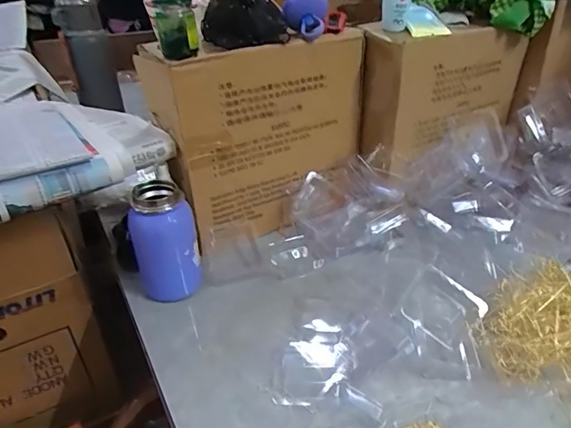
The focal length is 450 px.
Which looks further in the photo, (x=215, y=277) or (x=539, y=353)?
(x=215, y=277)

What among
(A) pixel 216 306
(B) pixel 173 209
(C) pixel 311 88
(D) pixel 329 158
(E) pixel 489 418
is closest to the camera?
(E) pixel 489 418

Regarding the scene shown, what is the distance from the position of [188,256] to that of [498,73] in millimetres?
577

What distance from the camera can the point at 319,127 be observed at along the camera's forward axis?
678mm

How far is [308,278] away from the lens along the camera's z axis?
0.62m

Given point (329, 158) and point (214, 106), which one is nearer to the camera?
point (214, 106)

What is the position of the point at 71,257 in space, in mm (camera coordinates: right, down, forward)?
(-295, 62, 650)

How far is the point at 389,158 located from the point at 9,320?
0.58 meters

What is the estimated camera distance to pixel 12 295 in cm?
62.8

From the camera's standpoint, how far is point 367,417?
0.44m

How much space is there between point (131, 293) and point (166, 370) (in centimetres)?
14.6

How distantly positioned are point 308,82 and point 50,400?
64.2cm

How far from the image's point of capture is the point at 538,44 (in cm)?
71.8

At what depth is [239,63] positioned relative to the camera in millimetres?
565

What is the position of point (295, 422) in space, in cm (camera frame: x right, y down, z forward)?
(1.0, 20.4, 43.7)

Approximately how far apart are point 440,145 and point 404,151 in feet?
0.27

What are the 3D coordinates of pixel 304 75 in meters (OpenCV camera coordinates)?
(0.026, -0.187, 0.623)

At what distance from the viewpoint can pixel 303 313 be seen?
56.6cm

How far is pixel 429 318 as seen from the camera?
518 mm

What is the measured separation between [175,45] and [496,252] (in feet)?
1.67

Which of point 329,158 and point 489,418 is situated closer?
point 489,418

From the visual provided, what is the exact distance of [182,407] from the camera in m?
0.46

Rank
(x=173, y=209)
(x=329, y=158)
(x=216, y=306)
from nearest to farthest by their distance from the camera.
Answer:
1. (x=173, y=209)
2. (x=216, y=306)
3. (x=329, y=158)
